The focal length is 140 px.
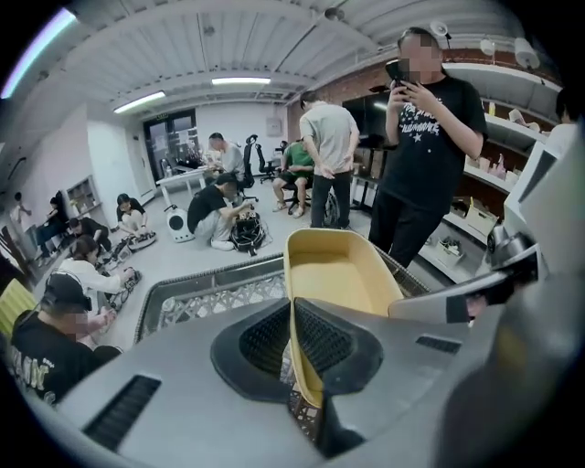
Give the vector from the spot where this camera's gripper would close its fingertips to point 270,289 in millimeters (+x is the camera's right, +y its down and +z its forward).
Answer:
(-53, 70, 172)

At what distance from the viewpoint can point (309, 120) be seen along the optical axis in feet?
3.02

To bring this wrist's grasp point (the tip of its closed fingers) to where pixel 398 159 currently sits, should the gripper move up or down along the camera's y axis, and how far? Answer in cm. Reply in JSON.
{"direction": "up", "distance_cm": 37.7}

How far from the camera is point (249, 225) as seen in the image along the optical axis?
150.9 centimetres

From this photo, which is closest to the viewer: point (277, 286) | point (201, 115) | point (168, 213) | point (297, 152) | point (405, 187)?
point (277, 286)

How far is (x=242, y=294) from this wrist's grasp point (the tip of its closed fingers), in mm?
208

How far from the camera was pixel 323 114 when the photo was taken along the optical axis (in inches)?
35.08

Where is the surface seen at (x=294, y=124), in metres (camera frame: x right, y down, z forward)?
(0.123, -3.361, 3.675)

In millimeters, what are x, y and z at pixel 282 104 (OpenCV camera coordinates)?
(-268, -4320, 3677)

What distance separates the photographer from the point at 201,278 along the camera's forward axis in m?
0.28

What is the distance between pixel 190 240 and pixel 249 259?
2.882 ft

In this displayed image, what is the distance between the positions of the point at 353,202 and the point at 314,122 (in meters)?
1.90

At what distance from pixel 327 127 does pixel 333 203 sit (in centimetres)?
91.4

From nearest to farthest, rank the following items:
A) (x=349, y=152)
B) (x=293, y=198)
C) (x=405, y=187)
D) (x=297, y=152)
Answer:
(x=405, y=187) < (x=349, y=152) < (x=297, y=152) < (x=293, y=198)

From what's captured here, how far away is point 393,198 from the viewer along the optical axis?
21.96 inches

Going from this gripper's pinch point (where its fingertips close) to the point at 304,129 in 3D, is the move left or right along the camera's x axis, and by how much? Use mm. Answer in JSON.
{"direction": "right", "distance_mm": 105}

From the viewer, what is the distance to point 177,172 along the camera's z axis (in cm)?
143.5

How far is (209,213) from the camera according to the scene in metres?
1.22

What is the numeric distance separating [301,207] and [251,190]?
5.760 ft

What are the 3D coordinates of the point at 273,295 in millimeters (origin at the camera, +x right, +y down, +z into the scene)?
(-35, 133, 270)

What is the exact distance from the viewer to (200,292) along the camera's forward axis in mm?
258

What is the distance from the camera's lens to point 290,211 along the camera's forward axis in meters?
2.02

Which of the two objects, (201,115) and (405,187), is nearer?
(405,187)

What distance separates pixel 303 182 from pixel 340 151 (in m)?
0.78

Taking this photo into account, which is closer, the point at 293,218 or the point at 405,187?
the point at 405,187

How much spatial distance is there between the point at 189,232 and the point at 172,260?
0.39 metres
